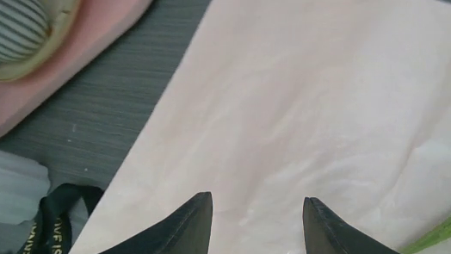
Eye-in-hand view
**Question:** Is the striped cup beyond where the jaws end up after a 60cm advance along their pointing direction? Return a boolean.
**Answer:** false

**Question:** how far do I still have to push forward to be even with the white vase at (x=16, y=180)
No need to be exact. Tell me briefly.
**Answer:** About 15cm.

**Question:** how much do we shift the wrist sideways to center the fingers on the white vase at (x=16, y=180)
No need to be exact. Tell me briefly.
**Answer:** Best guess: 28cm to the left.

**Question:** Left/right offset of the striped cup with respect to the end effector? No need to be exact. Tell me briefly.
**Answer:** 28cm to the left.

